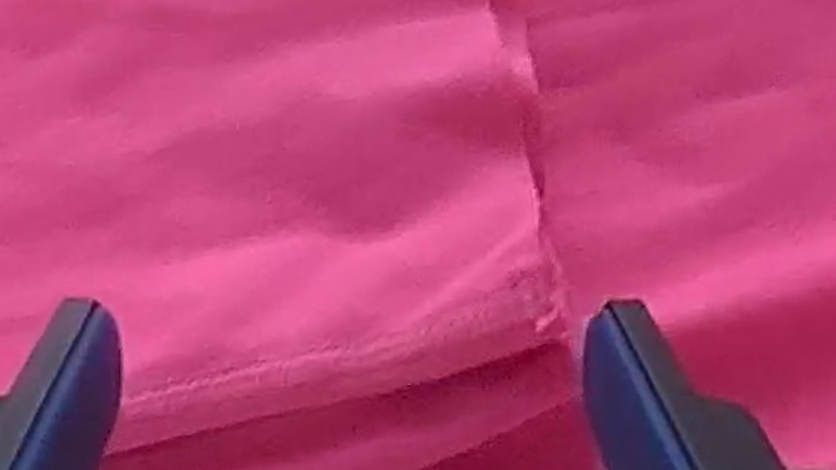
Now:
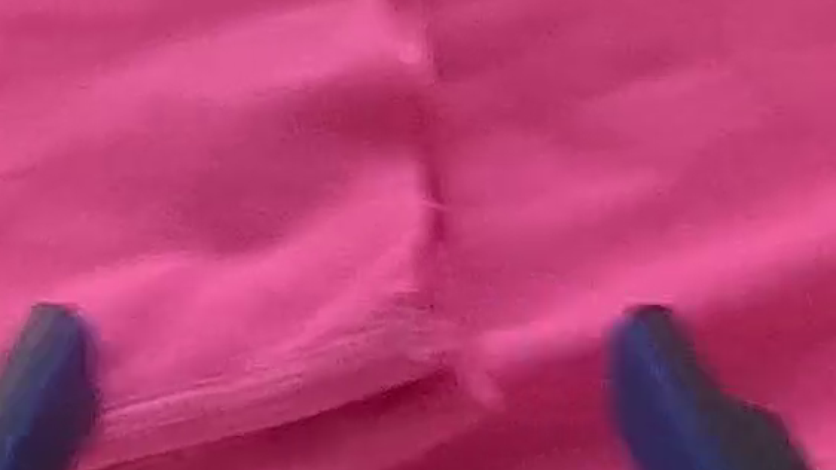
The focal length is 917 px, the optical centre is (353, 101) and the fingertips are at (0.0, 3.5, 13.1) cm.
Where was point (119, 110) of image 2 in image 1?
[252, 101]
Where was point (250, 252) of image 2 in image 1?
[374, 233]
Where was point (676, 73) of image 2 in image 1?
[751, 94]
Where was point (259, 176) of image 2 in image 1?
[383, 166]
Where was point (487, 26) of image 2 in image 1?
[585, 43]
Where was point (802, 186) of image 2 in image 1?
out of view
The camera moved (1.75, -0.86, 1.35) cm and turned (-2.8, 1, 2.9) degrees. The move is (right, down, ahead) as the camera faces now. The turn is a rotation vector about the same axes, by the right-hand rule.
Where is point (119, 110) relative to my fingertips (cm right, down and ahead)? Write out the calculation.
In image 1: (252, 101)
Lens distortion: small
Corrected for the turn = (252, 101) rotated by (2.8, -1, -2.9) degrees = (235, 62)
Disparity in x = 235 - 119 = 116 px
Pixels from centre = 235 - 353 = -118 px
Depth = (focal length * move right - pixels from centre * move ahead) / disparity = (917 * 1.75 - (-118) * 1.35) / 116 = (1604.75 - (-159.3)) / 116 = 1764.05 / 116 = 15.2 cm
Right of the camera = (x - centre x) * depth / focal length = (119 - 353) * 15.2 / 917 = -3.9 cm
Down from the camera = (y - centre y) * depth / focal length = (110 - 101) * 15.2 / 917 = 0.1 cm
Offset = (right, down, depth) - fingertips = (-3.9, 0.1, 15.2) - (0.0, 3.5, 13.1) = (-3.9, -3.4, 2.1) cm
If I closed now, would that point be between the fingertips? no
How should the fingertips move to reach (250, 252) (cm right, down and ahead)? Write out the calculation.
In image 1: (374, 233)
Lens distortion: small
Corrected for the turn = (374, 233) rotated by (2.8, -1, -2.9) degrees = (363, 187)
Disparity in x = 363 - 250 = 113 px
Pixels from centre = 363 - 353 = 10 px
Depth = (focal length * move right - pixels from centre * move ahead) / disparity = (917 * 1.75 - 10 * 1.35) / 113 = (1604.75 - 13.5) / 113 = 1591.25 / 113 = 14.1 cm
Right of the camera = (x - centre x) * depth / focal length = (250 - 353) * 14.1 / 917 = -1.6 cm
Down from the camera = (y - centre y) * depth / focal length = (252 - 101) * 14.1 / 917 = 2.3 cm
Offset = (right, down, depth) - fingertips = (-1.6, 2.3, 14.1) - (0.0, 3.5, 13.1) = (-1.6, -1.2, 1.0) cm
If I closed now, would that point be between the fingertips? maybe
